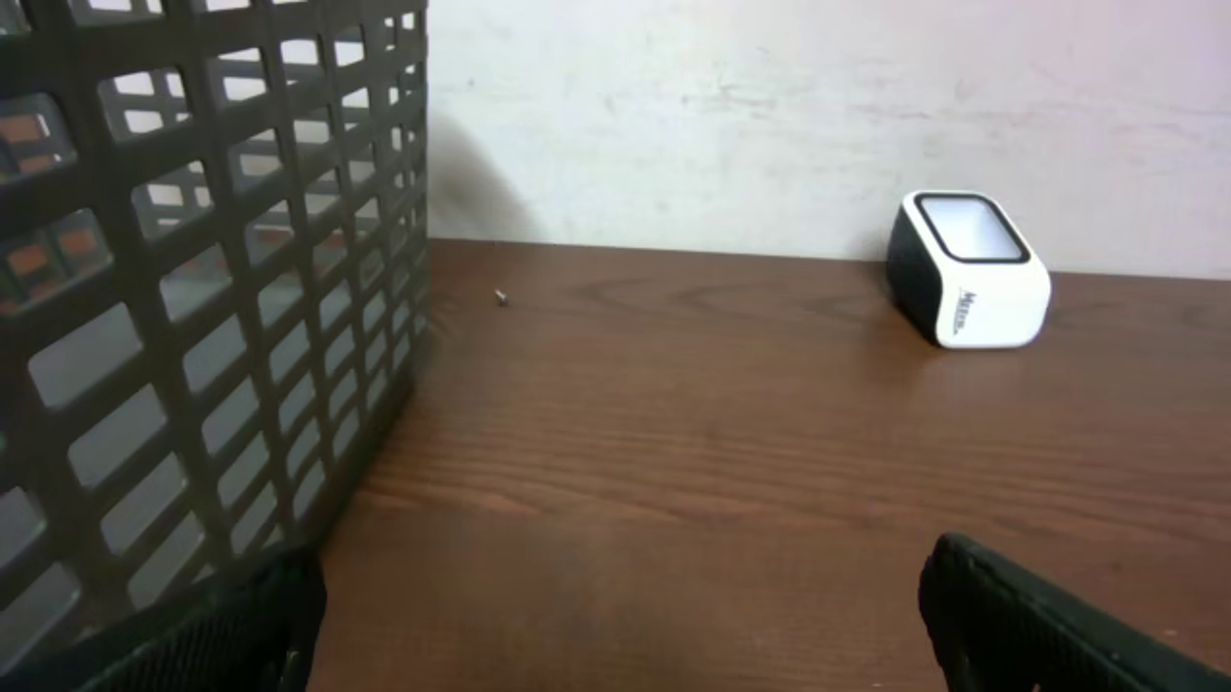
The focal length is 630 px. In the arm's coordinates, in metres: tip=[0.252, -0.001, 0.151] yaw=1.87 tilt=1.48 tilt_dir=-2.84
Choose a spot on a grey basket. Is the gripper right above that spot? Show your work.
Grey basket: pixel (216, 214)
Going straight down, the gripper lands: below the picture
Error right in the picture ~ -0.108 m
Error up in the picture ~ 0.093 m
Picture right, in the arm's axes = (cos(yaw), sin(yaw)) = (cos(1.87), sin(1.87)) = (-0.295, 0.956)
Picture up, in the arm's axes = (-sin(yaw), cos(yaw)) = (-0.956, -0.295)
Move = error right * picture right + error up * picture up = -0.108 * (-0.295, 0.956) + 0.093 * (-0.956, -0.295) = (-0.057, -0.131) m
New position = tip + move = (0.252, -0.001) + (-0.057, -0.131) = (0.195, -0.132) m
Distance to move = sqrt((-0.057)**2 + (-0.131)**2) = 0.143 m
Lined up (within 0.02 m)? 0.143 >= 0.02, so no
